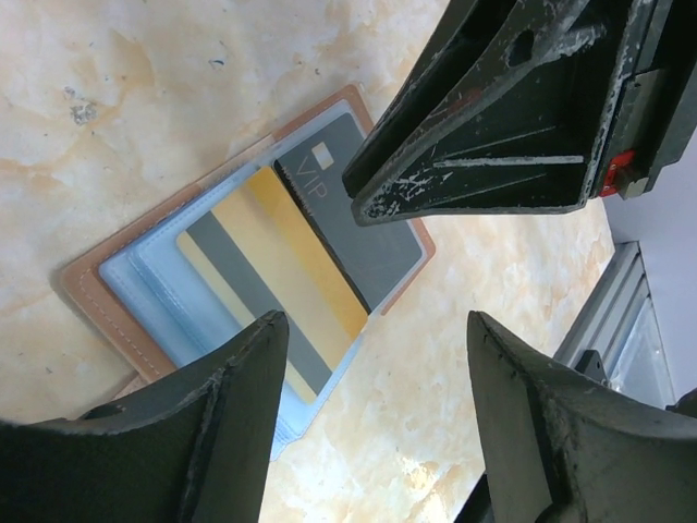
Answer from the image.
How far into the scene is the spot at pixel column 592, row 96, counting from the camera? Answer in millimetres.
127 mm
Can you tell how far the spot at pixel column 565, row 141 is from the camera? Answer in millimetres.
146 mm
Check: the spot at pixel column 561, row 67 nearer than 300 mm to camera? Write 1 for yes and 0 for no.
1
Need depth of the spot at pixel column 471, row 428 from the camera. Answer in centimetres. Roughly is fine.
29 cm
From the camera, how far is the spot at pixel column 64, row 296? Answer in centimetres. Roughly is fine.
15 cm
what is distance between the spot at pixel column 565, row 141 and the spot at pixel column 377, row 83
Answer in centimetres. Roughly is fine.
14 cm
